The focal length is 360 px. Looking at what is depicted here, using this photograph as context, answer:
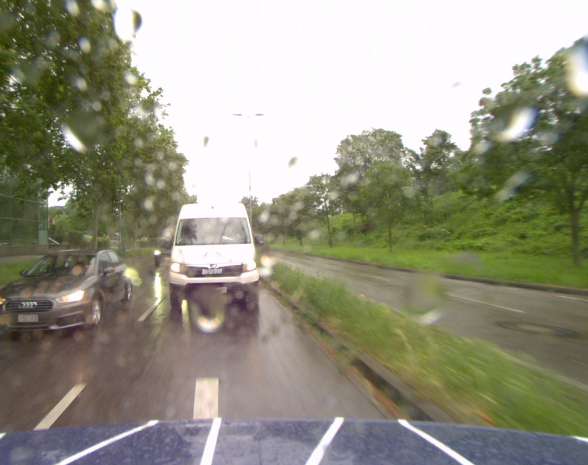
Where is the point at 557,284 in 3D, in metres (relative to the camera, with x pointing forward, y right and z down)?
(13.58, 8.05, 1.68)

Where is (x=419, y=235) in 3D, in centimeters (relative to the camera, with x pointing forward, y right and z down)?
(3424, 1014, 30)

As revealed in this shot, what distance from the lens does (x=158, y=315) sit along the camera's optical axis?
758 centimetres

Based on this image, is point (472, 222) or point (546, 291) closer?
point (546, 291)

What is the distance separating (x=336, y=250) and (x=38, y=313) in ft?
110

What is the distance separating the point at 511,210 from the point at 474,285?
56.6 feet

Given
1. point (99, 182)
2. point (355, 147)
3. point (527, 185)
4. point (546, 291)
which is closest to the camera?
point (546, 291)

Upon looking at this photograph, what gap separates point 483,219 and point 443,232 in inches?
129

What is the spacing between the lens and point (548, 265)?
1807cm

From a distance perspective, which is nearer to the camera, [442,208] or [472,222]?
[472,222]

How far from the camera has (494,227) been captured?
94.4 ft

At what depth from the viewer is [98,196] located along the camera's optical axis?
25.6 metres

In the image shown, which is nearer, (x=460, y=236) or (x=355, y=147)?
(x=460, y=236)

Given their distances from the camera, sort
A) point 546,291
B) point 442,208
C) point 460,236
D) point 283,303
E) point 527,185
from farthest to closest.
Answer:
1. point 442,208
2. point 460,236
3. point 527,185
4. point 546,291
5. point 283,303

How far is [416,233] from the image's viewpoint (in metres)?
37.5

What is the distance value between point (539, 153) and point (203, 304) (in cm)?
1666

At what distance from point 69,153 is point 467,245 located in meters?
28.7

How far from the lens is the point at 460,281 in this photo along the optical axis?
16247mm

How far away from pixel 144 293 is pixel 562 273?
50.5ft

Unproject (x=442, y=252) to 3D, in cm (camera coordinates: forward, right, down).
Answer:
(2510, 879, 124)

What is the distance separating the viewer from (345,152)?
50020mm

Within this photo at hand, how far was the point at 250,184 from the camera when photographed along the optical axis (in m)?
25.1

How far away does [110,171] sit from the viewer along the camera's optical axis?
21980 mm
